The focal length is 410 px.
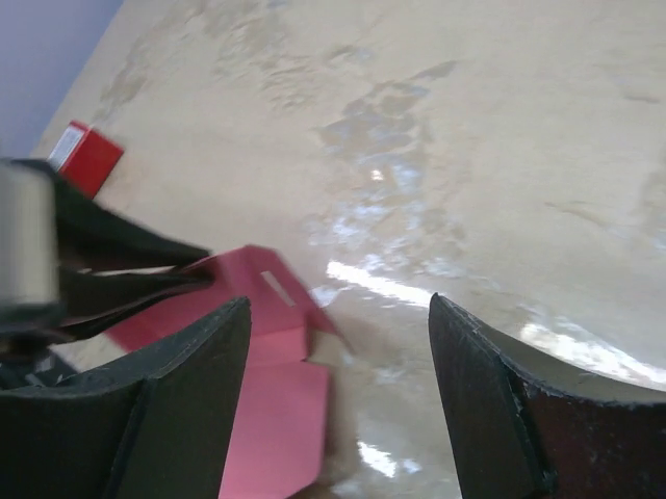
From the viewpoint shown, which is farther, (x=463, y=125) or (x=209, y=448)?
(x=463, y=125)

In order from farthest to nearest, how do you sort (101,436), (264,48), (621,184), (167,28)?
1. (167,28)
2. (264,48)
3. (621,184)
4. (101,436)

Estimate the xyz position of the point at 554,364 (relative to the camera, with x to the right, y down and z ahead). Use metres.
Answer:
(0.044, 0.023, 0.085)

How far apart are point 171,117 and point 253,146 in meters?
0.141

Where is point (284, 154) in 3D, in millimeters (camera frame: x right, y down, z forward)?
(-48, -86, 345)

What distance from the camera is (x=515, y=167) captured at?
25.1 cm

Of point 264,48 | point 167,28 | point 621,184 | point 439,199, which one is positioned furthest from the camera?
point 167,28

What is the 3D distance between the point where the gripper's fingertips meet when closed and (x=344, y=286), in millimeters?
126

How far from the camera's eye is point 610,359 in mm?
196

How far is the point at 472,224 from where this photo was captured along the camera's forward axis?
25.1 cm

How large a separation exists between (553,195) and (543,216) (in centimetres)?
1.4

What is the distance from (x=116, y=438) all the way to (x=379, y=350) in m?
0.198

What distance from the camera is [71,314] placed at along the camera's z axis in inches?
5.97

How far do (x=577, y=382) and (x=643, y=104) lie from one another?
233mm

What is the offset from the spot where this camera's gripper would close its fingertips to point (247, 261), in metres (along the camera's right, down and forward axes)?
(-0.051, -0.015, 0.081)

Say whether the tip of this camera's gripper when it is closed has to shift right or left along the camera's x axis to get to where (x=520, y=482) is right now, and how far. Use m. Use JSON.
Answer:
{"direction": "right", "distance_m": 0.034}

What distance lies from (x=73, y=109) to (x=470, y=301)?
604mm

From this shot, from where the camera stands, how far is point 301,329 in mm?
269

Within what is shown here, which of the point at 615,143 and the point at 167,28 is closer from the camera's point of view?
the point at 615,143

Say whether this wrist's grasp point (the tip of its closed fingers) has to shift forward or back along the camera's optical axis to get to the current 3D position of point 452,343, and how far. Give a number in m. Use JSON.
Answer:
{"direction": "back", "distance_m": 0.033}

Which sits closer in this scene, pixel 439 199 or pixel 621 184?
pixel 621 184

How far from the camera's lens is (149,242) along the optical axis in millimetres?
207

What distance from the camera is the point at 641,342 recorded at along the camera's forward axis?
7.59 inches

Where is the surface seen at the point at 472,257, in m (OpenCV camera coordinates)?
(0.078, 0.001, 0.243)

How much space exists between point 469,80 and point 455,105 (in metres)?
0.022

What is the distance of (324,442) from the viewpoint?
0.796 ft

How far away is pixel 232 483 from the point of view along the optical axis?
9.45 inches
